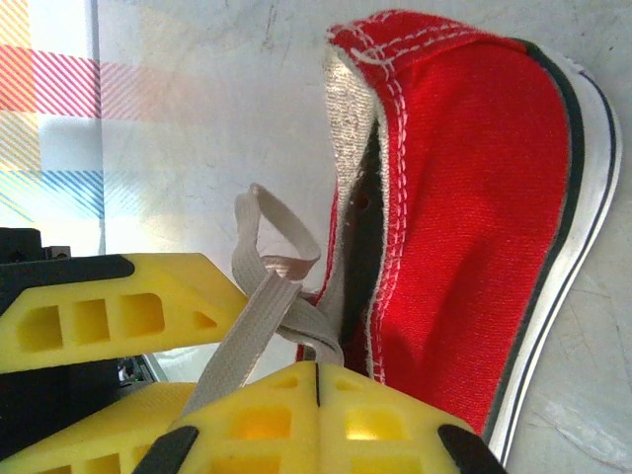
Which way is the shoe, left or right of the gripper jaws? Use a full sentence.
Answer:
For alignment with the shoe, the direction of travel is right.
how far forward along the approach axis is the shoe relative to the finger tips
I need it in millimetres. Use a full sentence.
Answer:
Along the tool axis, the shoe sits beyond the tool tip by 16 mm.
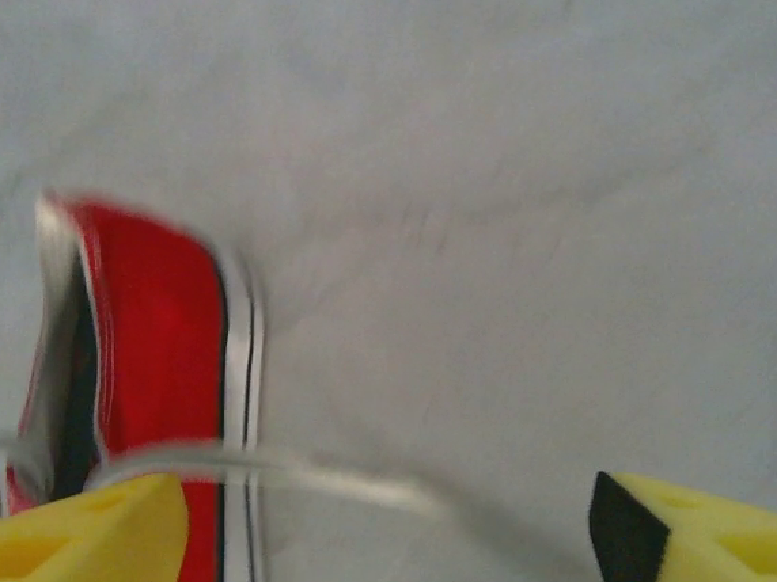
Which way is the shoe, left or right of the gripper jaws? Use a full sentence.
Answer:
For alignment with the shoe, the direction of travel is left.
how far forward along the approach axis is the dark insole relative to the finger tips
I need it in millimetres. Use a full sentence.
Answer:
Along the tool axis, the dark insole sits beyond the tool tip by 57 mm.
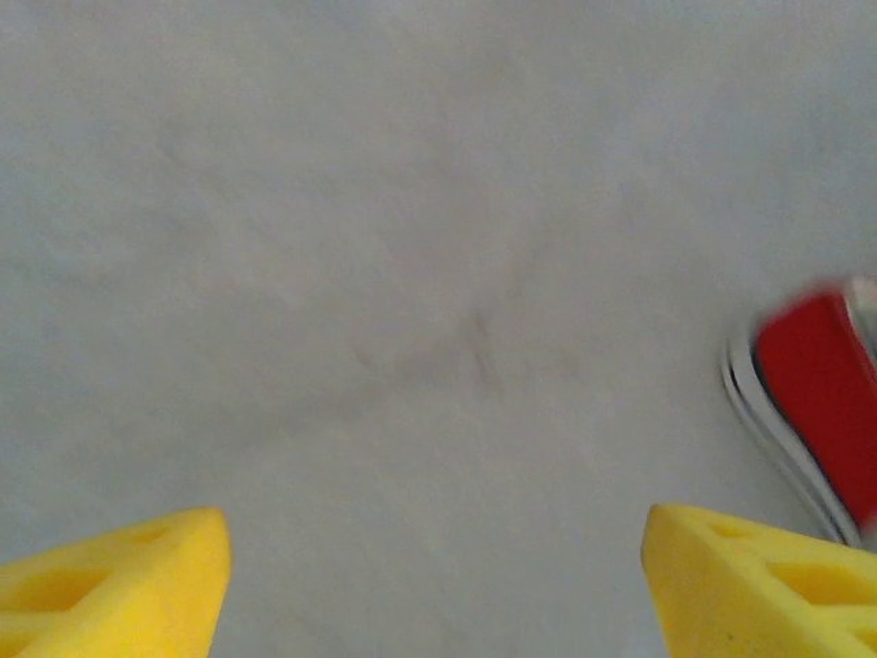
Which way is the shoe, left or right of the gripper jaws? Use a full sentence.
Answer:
For alignment with the shoe, the direction of travel is right.
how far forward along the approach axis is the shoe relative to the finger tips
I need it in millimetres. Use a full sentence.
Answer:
Along the tool axis, the shoe sits beyond the tool tip by 154 mm.
